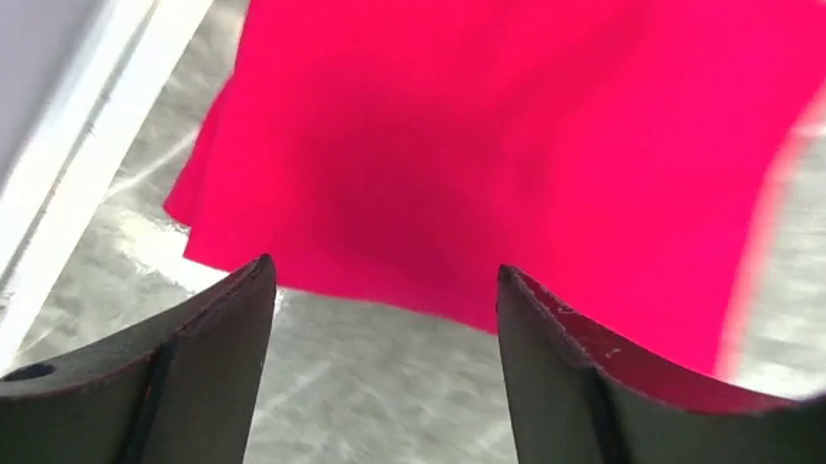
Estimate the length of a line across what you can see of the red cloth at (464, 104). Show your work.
Real size ≈ 27.8 cm
Edge pixels: (247, 19), (750, 217)
Size in pixels = √((750 - 247)² + (217 - 19)²) = 541 px
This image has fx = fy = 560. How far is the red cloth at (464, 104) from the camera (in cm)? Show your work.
Distance from the camera = focal length · real size / size in pixels = 560 · 27.8 / 541 = 28.8 cm
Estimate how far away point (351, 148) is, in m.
0.26
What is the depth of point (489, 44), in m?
0.26
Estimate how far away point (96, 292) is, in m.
0.26
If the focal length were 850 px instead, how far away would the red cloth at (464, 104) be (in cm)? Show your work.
Distance from the camera = focal length · real size / size in pixels = 850 · 27.8 / 541 = 43.7 cm
